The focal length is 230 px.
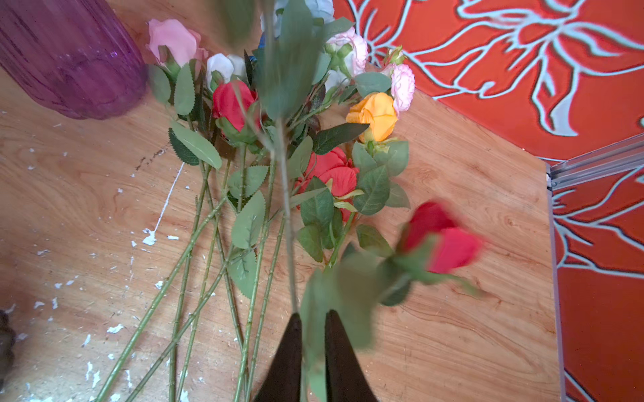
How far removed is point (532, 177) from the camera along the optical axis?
1.345 ft

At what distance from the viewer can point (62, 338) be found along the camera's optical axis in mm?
192

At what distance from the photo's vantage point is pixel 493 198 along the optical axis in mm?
369

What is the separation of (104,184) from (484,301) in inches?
18.89

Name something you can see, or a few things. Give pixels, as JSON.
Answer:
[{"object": "leafy stem", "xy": [287, 223]}]

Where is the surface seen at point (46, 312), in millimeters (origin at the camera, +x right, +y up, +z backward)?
(-231, -96, -194)

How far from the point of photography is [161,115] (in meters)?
0.267

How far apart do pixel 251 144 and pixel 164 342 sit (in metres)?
0.195

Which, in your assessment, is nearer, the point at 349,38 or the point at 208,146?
the point at 208,146

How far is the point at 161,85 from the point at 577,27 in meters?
0.513

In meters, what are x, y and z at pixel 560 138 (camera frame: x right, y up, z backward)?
(0.446, 0.094, -0.407)

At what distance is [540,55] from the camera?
31.9cm

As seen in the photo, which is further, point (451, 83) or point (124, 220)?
point (451, 83)

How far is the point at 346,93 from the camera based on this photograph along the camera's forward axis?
30.1 centimetres

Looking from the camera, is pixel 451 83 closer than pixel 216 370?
No

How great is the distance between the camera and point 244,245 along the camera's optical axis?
0.212 metres

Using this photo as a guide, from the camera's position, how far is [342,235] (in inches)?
10.49
